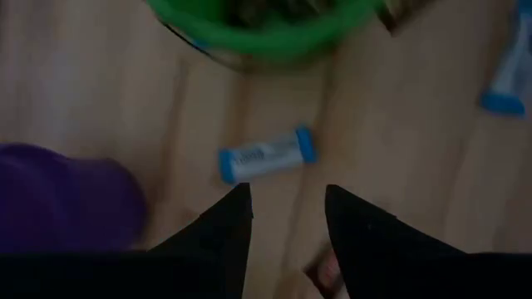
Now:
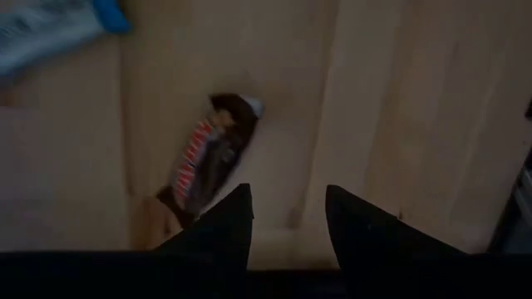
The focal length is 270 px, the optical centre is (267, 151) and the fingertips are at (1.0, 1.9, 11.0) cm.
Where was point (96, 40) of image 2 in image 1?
[295, 166]
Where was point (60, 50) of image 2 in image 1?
[274, 169]
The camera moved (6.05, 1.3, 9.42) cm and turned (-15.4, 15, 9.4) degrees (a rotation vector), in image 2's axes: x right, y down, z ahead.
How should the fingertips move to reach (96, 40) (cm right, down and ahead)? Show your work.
Same point in image 1: (295, 166)
Lens distortion: small
Without the rotation = (295, 166) rotated by (15.4, -15, -9.4) degrees = (220, 93)
Shift in x = 220 - 96 = 124 px
Pixels from centre = 220 - 267 = -47 px
Depth = (focal length × move right - pixels from centre × move ahead) / shift = (270 × 6.05 - (-47) × 9.42) / 124 = (1633.5 - (-442.74)) / 124 = 2076.24 / 124 = 16.7 cm
Right of the camera ≈ -10.7 cm
Down from the camera ≈ -7.0 cm
From the fingertips = (right, down, depth) - fingertips = (-10.7, -7.0, 16.7) - (1.0, 1.9, 11.0) = (-11.7, -8.9, 5.7) cm
If I closed now, would that point be between the fingertips? no
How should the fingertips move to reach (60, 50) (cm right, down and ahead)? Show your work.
Same point in image 1: (274, 169)
Lens distortion: small
Without the rotation = (274, 169) rotated by (15.4, -15, -9.4) degrees = (198, 100)
Shift in x = 198 - 60 = 138 px
Pixels from centre = 198 - 267 = -69 px
Depth = (focal length × move right - pixels from centre × move ahead) / shift = (270 × 6.05 - (-69) × 9.42) / 138 = (1633.5 - (-649.98)) / 138 = 2283.48 / 138 = 16.5 cm
Right of the camera ≈ -12.9 cm
Down from the camera ≈ -6.3 cm
From the fingertips = (right, down, depth) - fingertips = (-12.9, -6.3, 16.5) - (1.0, 1.9, 11.0) = (-13.9, -8.2, 5.5) cm
If I closed now, would that point be between the fingertips? no
